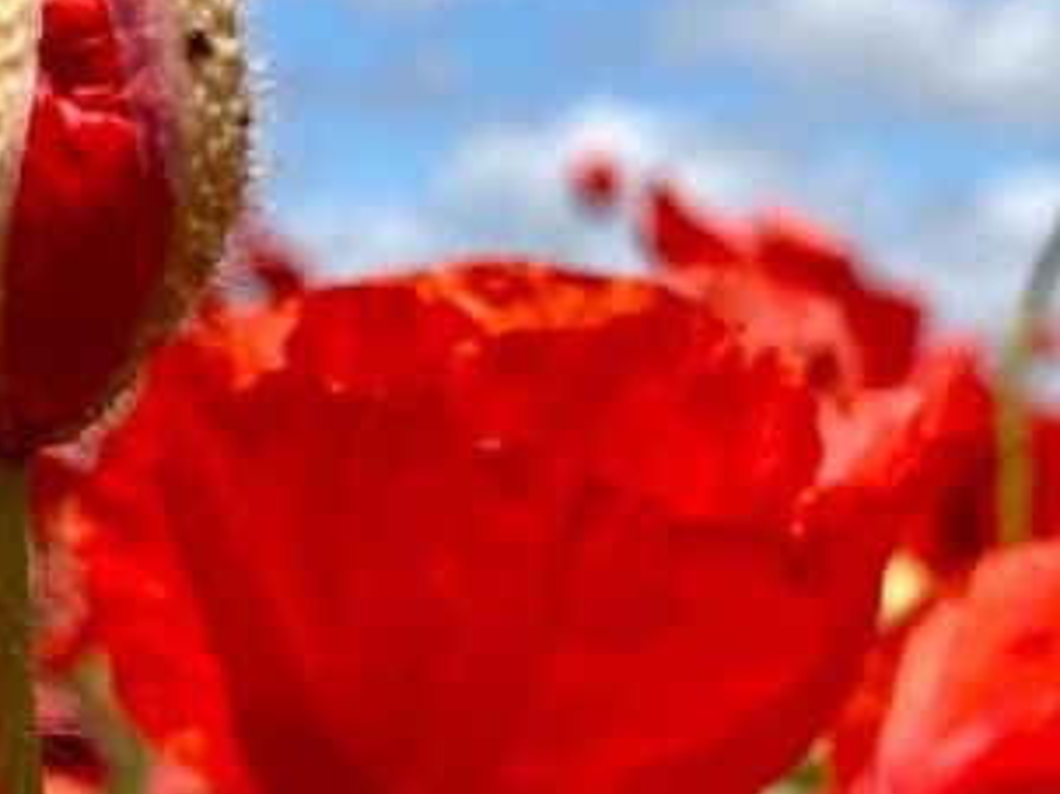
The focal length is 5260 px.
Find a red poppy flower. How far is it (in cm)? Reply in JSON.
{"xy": [484, 568], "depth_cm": 37.1}
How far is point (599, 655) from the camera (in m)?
0.374
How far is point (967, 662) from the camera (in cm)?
39.0
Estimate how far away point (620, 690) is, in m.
0.372
